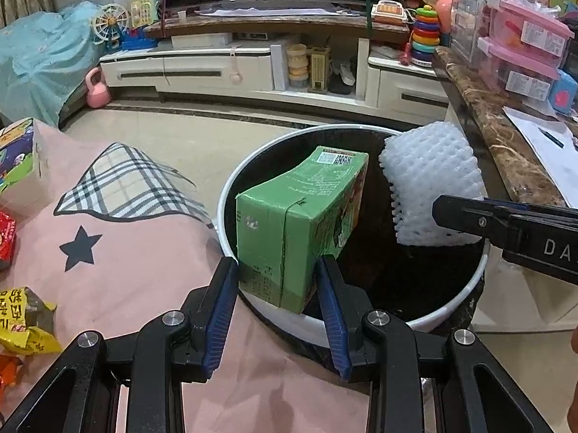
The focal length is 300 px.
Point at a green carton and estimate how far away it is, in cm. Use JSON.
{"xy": [303, 210], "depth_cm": 9.9}
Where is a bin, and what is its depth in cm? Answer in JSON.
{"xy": [241, 181], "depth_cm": 23.3}
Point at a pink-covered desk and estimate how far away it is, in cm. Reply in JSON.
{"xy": [136, 281], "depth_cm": 19.1}
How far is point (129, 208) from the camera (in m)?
0.24
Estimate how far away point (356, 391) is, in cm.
13.5
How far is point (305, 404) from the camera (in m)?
0.13
